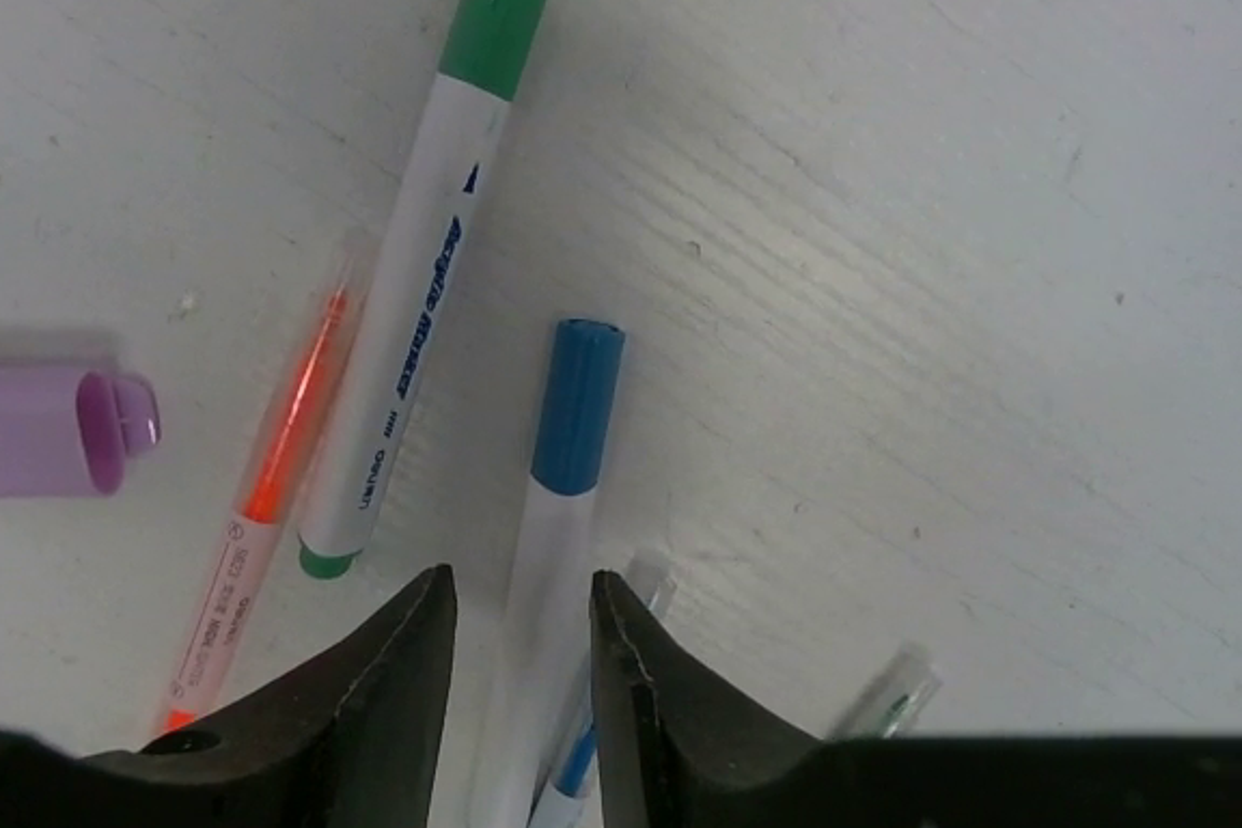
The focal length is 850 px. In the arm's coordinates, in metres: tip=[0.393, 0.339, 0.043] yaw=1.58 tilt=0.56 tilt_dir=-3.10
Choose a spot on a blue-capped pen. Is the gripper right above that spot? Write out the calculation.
Blue-capped pen: at (553, 529)
Spot straight below the gripper: (527, 542)
Offset right in the picture ≈ 0.005 m
Offset up in the picture ≈ 0.003 m
Picture right, in the arm's axes = (cos(yaw), sin(yaw)) = (cos(1.58), sin(1.58)) = (-0.009, 1.000)
Picture up, in the arm's axes = (-sin(yaw), cos(yaw)) = (-1.000, -0.009)
Move = offset right × picture right + offset up × picture up = 0.005 × (-0.009, 1.000) + 0.003 × (-1.000, -0.009) = (-0.003, 0.005) m
Goal = tip + move = (0.393, 0.339) + (-0.003, 0.005) = (0.390, 0.344) m
Length of the move = √((-0.003)² + 0.005²) = 0.006 m
Lined up (within 0.02 m)? 0.006 < 0.02, so yes
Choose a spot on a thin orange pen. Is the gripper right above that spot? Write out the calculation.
Thin orange pen: at (268, 503)
Spot straight below the gripper: (527, 542)
Offset right in the picture ≈ -0.050 m
Offset up in the picture ≈ 0.009 m
Picture right, in the arm's axes = (cos(yaw), sin(yaw)) = (cos(1.58), sin(1.58)) = (-0.009, 1.000)
Picture up, in the arm's axes = (-sin(yaw), cos(yaw)) = (-1.000, -0.009)
Move = offset right × picture right + offset up × picture up = -0.050 × (-0.009, 1.000) + 0.009 × (-1.000, -0.009) = (-0.009, -0.050) m
Goal = tip + move = (0.393, 0.339) + (-0.009, -0.050) = (0.384, 0.289) m
Length of the move = √((-0.009)² + (-0.050)²) = 0.051 m
Lined up (within 0.02 m)? 0.051 ≥ 0.02, so no
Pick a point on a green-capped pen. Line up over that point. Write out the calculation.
Green-capped pen: at (430, 244)
Spot straight below the gripper: (527, 542)
Offset right in the picture ≈ -0.016 m
Offset up in the picture ≈ 0.057 m
Picture right, in the arm's axes = (cos(yaw), sin(yaw)) = (cos(1.58), sin(1.58)) = (-0.009, 1.000)
Picture up, in the arm's axes = (-sin(yaw), cos(yaw)) = (-1.000, -0.009)
Move = offset right × picture right + offset up × picture up = -0.016 × (-0.009, 1.000) + 0.057 × (-1.000, -0.009) = (-0.057, -0.017) m
Goal = tip + move = (0.393, 0.339) + (-0.057, -0.017) = (0.336, 0.322) m
Length of the move = √((-0.057)² + (-0.017)²) = 0.059 m
Lined up already (within 0.02 m)? 0.059 ≥ 0.02, so no
